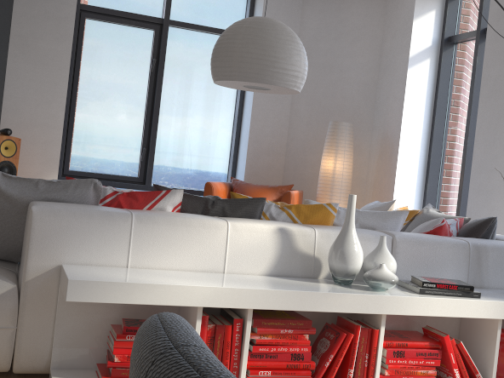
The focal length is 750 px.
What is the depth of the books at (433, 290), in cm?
343.8
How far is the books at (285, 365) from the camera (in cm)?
316.9
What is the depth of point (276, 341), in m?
3.14
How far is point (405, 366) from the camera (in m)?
3.36
